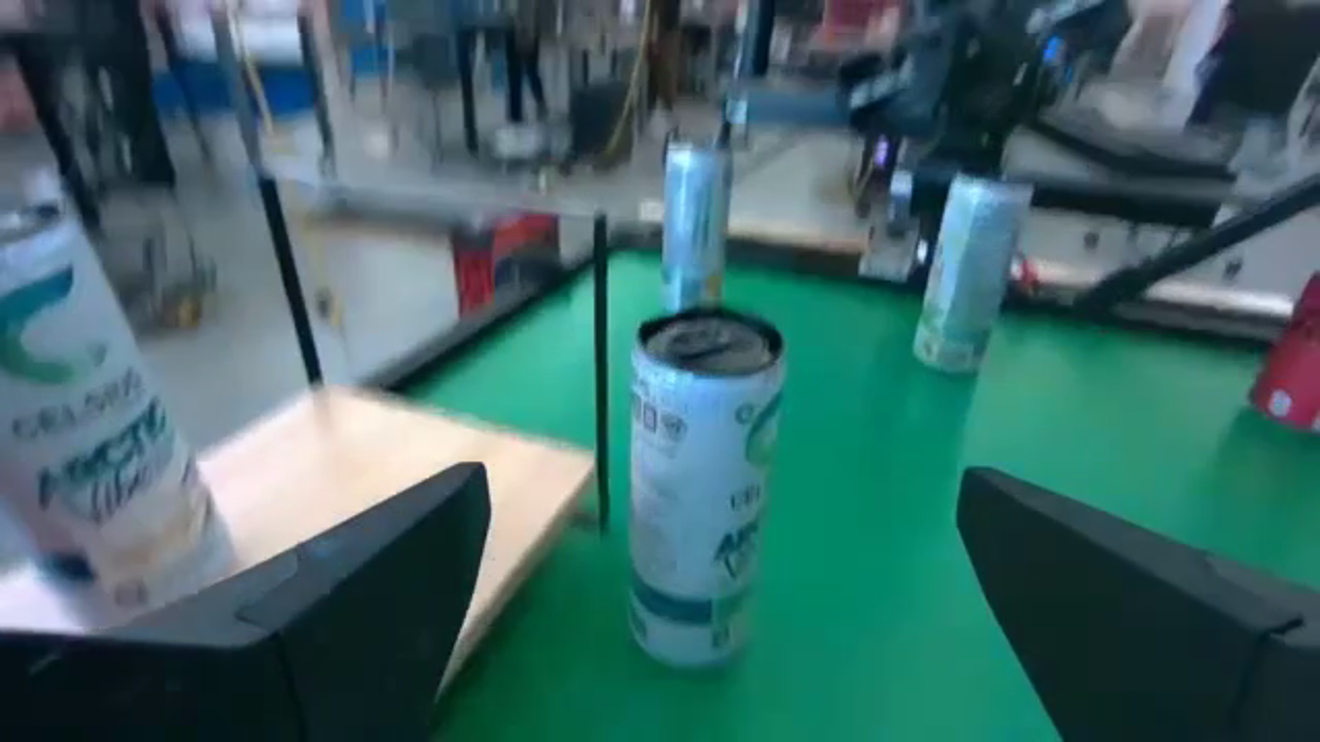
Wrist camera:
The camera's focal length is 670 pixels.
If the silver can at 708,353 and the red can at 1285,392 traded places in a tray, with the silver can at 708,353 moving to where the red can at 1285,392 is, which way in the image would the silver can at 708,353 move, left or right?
right

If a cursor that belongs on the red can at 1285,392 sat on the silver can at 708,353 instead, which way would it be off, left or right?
left

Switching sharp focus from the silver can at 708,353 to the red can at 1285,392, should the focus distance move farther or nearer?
farther

